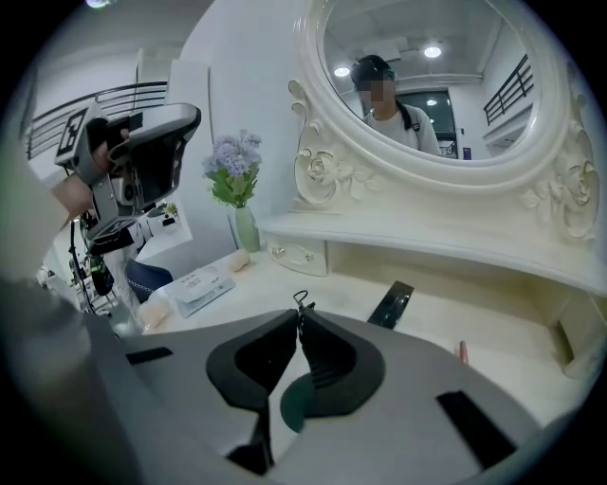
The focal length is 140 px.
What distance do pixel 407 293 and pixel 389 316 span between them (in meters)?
0.027

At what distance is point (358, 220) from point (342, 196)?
0.270ft

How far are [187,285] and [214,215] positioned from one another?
64.1cm

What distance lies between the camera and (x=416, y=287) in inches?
7.10

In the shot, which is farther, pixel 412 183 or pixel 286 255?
pixel 286 255

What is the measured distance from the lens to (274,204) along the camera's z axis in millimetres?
478

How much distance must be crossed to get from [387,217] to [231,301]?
29.9cm

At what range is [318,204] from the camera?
0.328 m

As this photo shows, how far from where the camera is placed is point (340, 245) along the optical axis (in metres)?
0.248

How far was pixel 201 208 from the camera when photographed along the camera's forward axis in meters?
0.699

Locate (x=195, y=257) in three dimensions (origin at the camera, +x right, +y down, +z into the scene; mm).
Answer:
(-635, 107, 717)

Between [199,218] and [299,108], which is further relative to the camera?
[199,218]

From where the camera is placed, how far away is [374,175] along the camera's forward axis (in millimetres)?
230

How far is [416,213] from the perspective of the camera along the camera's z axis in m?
0.202

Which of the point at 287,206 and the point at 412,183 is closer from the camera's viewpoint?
the point at 412,183

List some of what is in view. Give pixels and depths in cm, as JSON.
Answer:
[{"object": "small drawer", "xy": [302, 255], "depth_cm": 24.9}]

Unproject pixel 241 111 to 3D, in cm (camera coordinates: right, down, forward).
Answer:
(-24.5, -49.6, 41.9)

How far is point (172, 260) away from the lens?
0.621 metres
